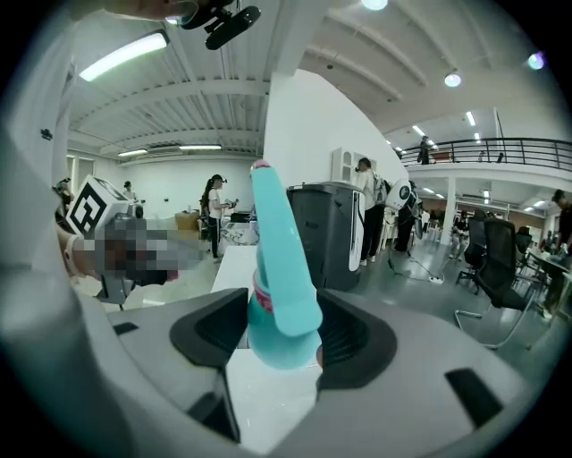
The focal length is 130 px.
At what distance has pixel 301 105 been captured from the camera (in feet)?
5.827

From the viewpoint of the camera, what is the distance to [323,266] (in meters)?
1.032

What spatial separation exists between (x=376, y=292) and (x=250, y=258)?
135.4 centimetres

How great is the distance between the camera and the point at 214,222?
226.3 centimetres

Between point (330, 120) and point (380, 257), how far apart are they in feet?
8.749

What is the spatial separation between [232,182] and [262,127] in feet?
7.821

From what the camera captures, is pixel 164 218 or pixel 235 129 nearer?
pixel 235 129

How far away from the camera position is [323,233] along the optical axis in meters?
1.022

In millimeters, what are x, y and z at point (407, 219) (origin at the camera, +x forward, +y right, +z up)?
(2258, 2548, 143)

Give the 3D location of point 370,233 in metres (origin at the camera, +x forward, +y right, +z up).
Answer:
(1.752, 1.210, -0.094)

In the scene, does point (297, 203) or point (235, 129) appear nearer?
point (297, 203)

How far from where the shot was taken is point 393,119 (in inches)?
151.43

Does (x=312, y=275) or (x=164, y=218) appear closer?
(x=312, y=275)

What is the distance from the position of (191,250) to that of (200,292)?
1785 mm

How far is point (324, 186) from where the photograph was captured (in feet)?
3.159

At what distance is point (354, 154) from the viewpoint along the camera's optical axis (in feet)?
7.047

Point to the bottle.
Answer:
(279, 287)

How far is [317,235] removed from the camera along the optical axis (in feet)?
3.444
